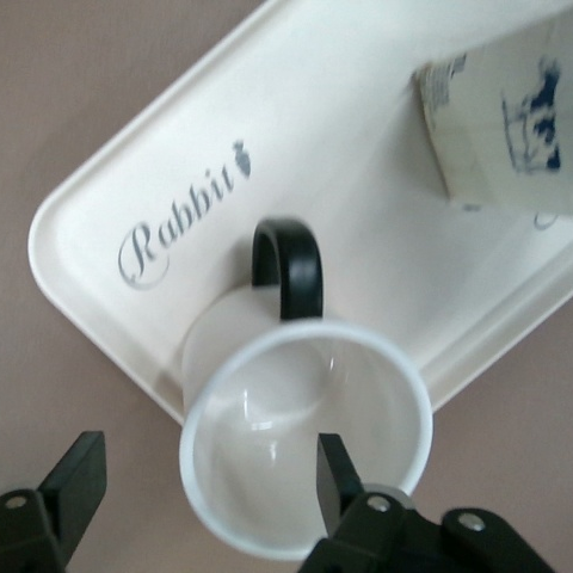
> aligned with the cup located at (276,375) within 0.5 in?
nope
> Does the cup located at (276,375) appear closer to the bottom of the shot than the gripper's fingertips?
nope
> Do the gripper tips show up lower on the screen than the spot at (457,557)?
nope
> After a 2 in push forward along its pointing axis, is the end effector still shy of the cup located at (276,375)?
yep
